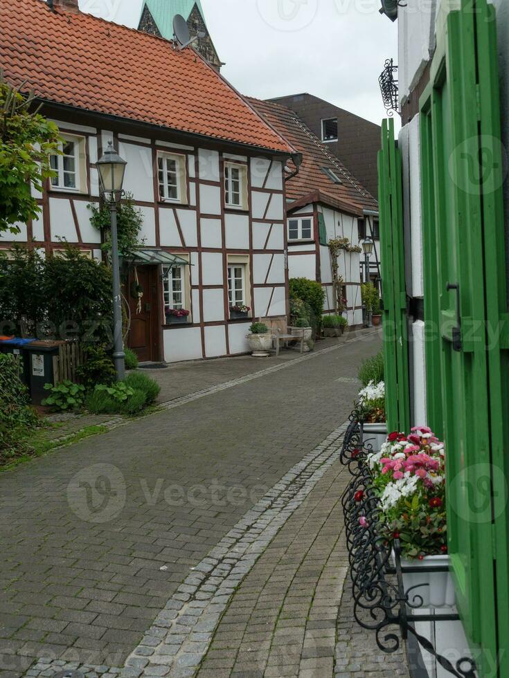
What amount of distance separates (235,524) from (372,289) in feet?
81.3

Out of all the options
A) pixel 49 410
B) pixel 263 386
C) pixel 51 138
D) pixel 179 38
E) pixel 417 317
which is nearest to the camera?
pixel 417 317

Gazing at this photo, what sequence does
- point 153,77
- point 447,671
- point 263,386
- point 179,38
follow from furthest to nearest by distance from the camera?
point 179,38, point 153,77, point 263,386, point 447,671

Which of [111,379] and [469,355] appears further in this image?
[111,379]

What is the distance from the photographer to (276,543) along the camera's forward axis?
5488 mm

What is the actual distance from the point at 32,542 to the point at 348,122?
110 feet

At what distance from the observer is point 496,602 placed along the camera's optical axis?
2184mm

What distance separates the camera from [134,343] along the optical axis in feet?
52.8

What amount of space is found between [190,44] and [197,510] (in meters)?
18.0

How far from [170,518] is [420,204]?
323cm

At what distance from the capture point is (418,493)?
316 cm

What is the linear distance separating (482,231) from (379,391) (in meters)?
4.46

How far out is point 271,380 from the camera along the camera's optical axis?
14203mm

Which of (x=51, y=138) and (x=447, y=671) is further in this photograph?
(x=51, y=138)

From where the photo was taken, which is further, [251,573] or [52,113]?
[52,113]

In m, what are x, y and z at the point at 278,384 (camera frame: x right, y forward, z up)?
(0.44, 13.60, -0.82)

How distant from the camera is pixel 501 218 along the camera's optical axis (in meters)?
2.12

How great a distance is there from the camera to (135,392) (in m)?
11.0

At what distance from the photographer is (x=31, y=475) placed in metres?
7.41

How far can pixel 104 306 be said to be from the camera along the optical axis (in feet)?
37.1

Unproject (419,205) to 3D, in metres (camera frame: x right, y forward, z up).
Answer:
(0.95, 4.35, 0.78)

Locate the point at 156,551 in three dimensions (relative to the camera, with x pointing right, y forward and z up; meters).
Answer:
(-0.69, 5.30, -1.50)

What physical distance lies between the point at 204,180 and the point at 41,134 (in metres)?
9.00
